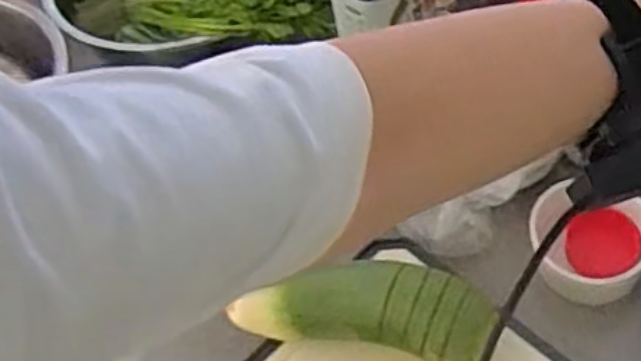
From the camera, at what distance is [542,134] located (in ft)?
1.235

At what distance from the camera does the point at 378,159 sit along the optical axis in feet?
1.139

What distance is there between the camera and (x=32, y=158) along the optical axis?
235mm

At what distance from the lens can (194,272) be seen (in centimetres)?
27.5

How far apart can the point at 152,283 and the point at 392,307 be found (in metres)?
0.358

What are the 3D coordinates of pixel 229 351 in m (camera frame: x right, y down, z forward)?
(-0.069, 0.135, 0.710)

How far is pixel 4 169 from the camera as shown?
228 mm

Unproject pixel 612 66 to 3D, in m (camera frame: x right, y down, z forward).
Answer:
(0.135, -0.052, 0.372)

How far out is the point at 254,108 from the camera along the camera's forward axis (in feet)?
0.920

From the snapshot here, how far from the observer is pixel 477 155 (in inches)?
14.55

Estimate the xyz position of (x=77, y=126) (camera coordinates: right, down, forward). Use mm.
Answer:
(-67, -16, 248)

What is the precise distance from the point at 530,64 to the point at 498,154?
4.3cm

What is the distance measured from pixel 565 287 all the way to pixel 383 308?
14.4cm

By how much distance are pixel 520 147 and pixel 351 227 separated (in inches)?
3.45

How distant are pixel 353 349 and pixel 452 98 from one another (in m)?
0.325

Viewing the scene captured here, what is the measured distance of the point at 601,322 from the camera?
67.6 centimetres

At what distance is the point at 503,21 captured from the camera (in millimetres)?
357

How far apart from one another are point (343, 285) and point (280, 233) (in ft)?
1.097
